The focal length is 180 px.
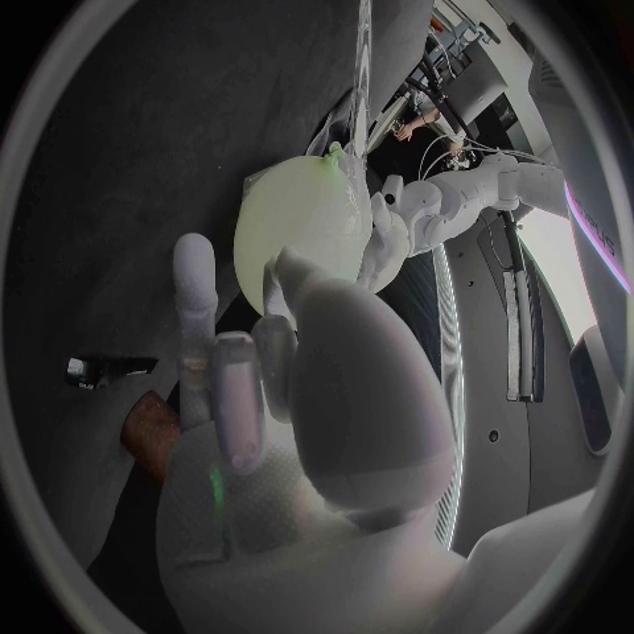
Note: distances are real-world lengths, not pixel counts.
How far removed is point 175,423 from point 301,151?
35.8cm

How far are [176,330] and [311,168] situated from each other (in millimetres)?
215

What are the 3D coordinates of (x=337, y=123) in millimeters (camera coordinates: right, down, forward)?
(40, -243, 215)

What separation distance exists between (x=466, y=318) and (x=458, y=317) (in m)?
0.092

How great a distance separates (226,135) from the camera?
93mm

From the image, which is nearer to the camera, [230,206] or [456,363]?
[230,206]

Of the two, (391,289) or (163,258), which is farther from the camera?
(391,289)

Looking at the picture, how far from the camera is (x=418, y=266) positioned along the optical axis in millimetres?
1694

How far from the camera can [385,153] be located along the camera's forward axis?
1.771 metres

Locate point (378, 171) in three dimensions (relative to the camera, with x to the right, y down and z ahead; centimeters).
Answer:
(85.9, -150.9, 191.6)

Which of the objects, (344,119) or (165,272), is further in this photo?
(344,119)

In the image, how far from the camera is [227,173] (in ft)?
0.406

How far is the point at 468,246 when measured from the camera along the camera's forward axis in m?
1.668

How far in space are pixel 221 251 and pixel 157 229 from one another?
111 mm

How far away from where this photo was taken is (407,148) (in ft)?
5.352

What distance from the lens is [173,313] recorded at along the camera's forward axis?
16.3 centimetres

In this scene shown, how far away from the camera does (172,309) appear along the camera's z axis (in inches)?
6.19

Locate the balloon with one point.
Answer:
[301,218]
